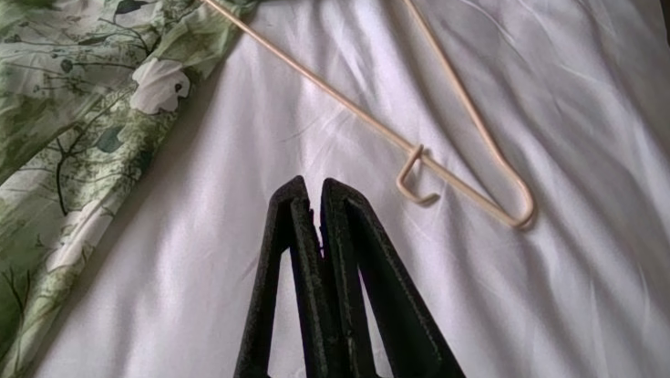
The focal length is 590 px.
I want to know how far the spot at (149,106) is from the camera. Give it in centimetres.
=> 34 centimetres.
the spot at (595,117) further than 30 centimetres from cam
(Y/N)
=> Y.
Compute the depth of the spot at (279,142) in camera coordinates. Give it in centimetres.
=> 35 centimetres.
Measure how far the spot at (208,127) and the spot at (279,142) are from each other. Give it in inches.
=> 2 inches.
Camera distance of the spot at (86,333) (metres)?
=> 0.27 metres.
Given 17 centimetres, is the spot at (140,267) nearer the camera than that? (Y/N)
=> N.
